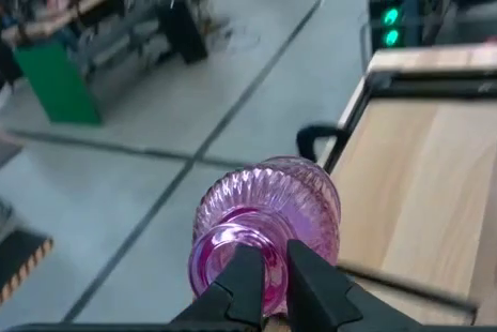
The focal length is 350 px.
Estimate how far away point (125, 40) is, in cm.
371.9
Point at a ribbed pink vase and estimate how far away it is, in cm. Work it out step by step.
Position in the image: (270, 204)
Edges: (193, 225), (338, 243)
Span in the image = √((338 - 193)² + (243 - 225)²) = 146 px
Physical span ≈ 5.3 cm
Depth = focal length × physical span / span in the image = 350 × 5.3 / 146 = 12.7 cm
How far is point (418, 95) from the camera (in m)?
0.628
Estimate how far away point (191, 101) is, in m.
2.870
